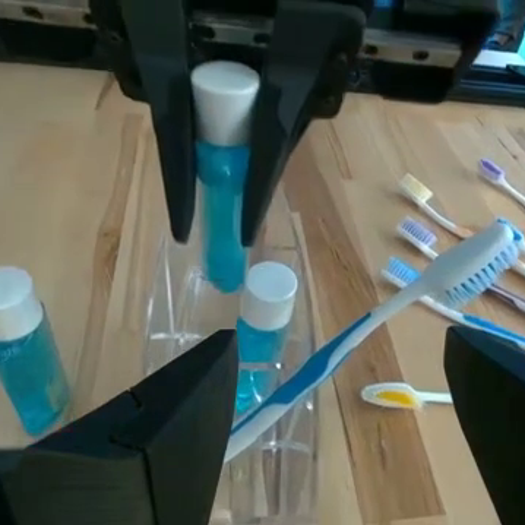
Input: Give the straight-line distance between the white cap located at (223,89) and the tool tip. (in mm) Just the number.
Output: 72
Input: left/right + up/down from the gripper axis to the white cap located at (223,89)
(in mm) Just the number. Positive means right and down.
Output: (-32, -55)
